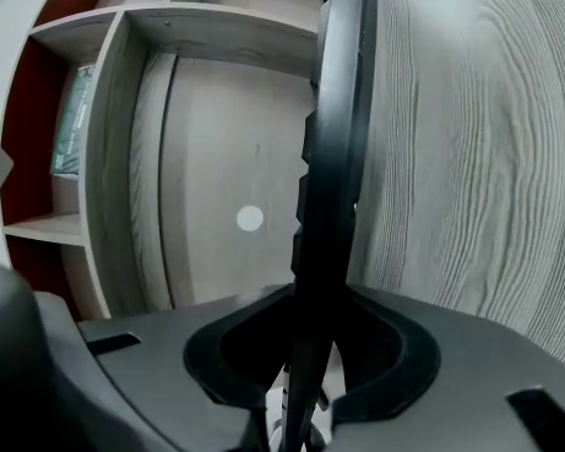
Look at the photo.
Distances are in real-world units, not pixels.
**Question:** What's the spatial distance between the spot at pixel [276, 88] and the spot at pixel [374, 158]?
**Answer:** 265 millimeters.

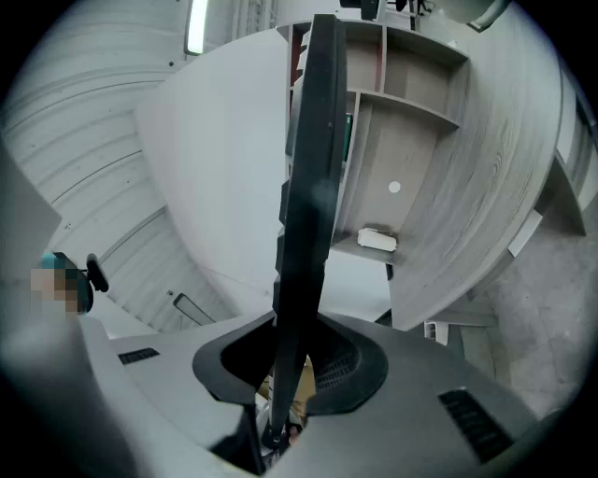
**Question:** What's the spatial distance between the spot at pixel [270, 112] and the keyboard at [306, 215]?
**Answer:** 325 millimeters.

